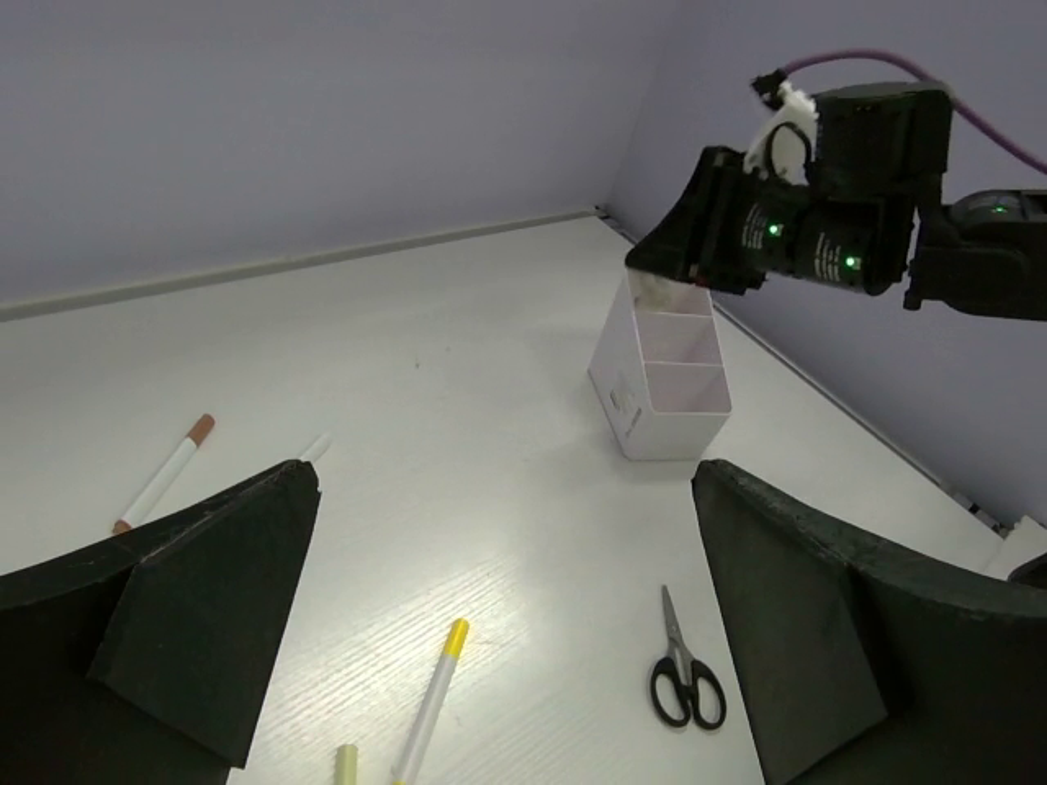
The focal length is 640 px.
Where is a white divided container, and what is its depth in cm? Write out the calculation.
Location: (660, 376)
Endpoints: (592, 379), (719, 353)
Apparent size = sqrt((719 - 592)^2 + (379 - 353)^2) = 130 px
True size ≈ 13.6 cm
Distance = focal length * true size / apparent size = 640 * 13.6 / 130 = 67.0 cm
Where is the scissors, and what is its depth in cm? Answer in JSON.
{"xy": [684, 687], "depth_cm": 48.1}
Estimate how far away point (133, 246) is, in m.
0.644
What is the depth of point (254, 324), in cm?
64.3
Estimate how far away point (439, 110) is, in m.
0.761
